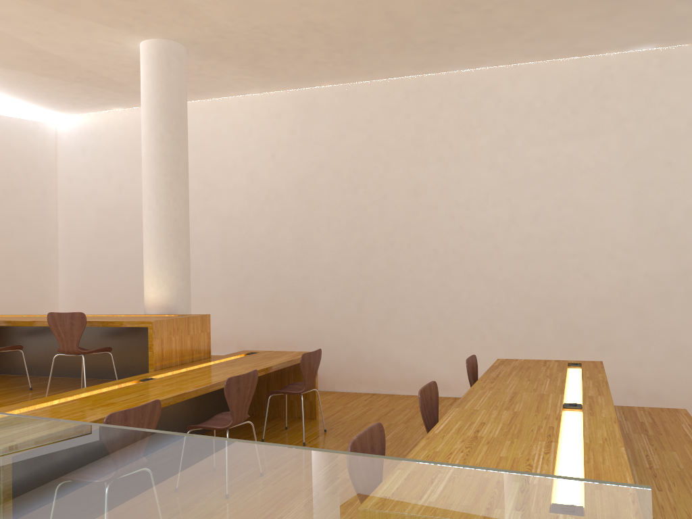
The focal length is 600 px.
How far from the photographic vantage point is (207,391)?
3.84 meters

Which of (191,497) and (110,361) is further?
(110,361)

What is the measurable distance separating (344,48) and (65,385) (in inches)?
160

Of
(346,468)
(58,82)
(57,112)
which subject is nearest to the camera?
(346,468)

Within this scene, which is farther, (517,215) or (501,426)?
(517,215)

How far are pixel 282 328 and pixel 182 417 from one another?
2.34 metres

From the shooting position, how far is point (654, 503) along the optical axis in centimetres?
251

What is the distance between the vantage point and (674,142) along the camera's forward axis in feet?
18.2

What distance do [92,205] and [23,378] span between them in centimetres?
294

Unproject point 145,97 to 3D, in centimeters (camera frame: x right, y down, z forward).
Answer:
(-187, -151, 560)

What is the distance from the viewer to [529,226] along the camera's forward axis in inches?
236

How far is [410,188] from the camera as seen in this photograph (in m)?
6.45

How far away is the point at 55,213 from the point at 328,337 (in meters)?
4.34

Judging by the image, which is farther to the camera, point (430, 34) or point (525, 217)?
point (525, 217)

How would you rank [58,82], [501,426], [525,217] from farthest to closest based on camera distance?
[58,82] > [525,217] > [501,426]

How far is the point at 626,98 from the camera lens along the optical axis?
5701 mm

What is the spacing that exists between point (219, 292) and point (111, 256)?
5.69 feet

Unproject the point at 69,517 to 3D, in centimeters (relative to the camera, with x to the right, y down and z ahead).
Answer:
(-101, 94, 218)

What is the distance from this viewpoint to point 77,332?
179 inches

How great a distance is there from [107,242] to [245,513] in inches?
268

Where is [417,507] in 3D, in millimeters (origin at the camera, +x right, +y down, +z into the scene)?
(192, 667, 1610)

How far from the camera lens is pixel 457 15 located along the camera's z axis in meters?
5.07

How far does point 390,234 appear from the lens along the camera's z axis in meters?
6.52
